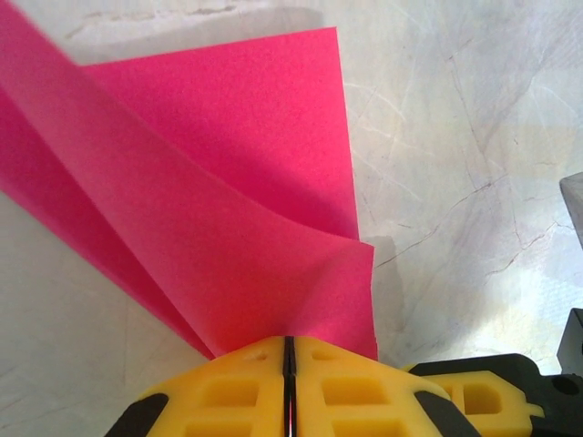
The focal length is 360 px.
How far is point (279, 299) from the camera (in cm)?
9.0
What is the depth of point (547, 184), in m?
0.18
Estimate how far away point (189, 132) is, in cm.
7.0
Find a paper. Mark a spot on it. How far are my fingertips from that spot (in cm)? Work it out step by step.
Where the fingertips would meet: pixel (289, 354), depth ≈ 9.3 cm
Paper: pixel (191, 168), depth ≈ 7.0 cm
Forward = object depth - fingertip depth = 7.0 - 9.3 = -2.3 cm
Right of the fingertips ≈ -1.9 cm
Down from the fingertips ≈ -4.5 cm
Total distance = sqrt(forward^2 + right^2 + down^2) = sqrt((-2.3)^2 + (-1.9)^2 + (-4.5)^2) = 5.4 cm
